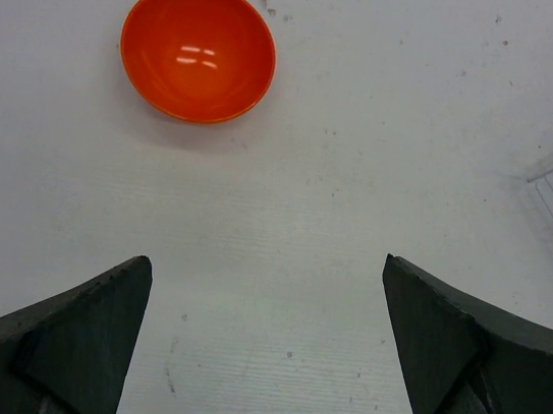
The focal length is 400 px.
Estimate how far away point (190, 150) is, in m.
0.337
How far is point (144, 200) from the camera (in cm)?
32.3
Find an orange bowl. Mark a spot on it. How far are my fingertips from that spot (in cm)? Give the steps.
Where the fingertips would meet: at (263, 284), depth ≈ 14.8 cm
Orange bowl: at (196, 43), depth ≈ 32.1 cm
Ahead = object depth - fingertip depth = 32.1 - 14.8 = 17.3 cm
Right of the fingertips ≈ -6.4 cm
Down from the fingertips ≈ -16.7 cm
Distance = √(ahead² + right² + down²) = √(17.3² + (-6.4)² + (-16.7)²) = 24.9 cm
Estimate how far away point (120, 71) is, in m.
0.332
